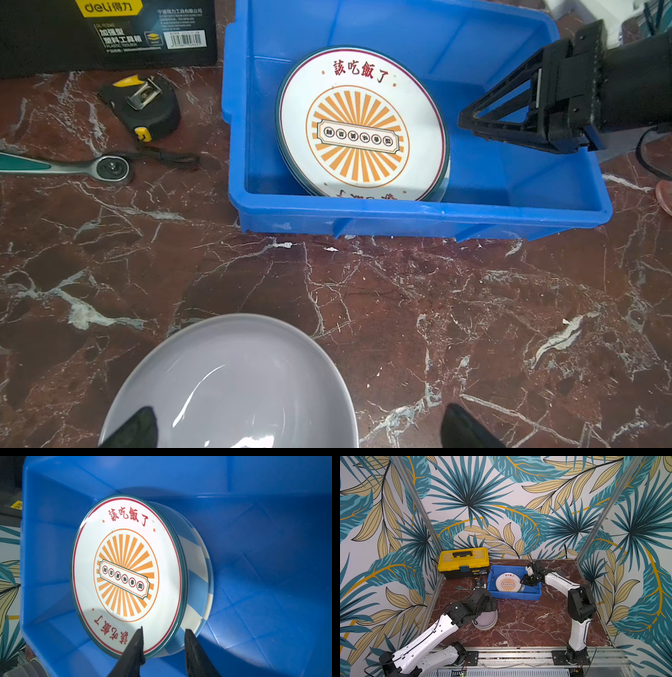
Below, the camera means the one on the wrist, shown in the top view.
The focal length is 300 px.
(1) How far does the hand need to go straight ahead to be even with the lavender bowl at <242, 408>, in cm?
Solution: Looking down the gripper's axis, the fingertips are behind the lavender bowl at <242, 408> by 10.3 centimetres.
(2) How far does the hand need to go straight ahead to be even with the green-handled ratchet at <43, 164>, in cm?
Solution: Looking down the gripper's axis, the fingertips are behind the green-handled ratchet at <43, 164> by 24.2 centimetres.
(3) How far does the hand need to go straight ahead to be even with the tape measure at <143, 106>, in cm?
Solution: Looking down the gripper's axis, the fingertips are behind the tape measure at <143, 106> by 27.2 centimetres.
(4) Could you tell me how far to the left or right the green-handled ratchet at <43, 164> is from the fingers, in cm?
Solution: The left/right displacement of the green-handled ratchet at <43, 164> relative to the tool tip is 25.1 centimetres to the left.
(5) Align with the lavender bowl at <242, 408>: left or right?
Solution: Relative to the end effector, the lavender bowl at <242, 408> falls on the left.
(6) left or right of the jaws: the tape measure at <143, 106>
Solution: Compared with the jaws, the tape measure at <143, 106> is off to the left.
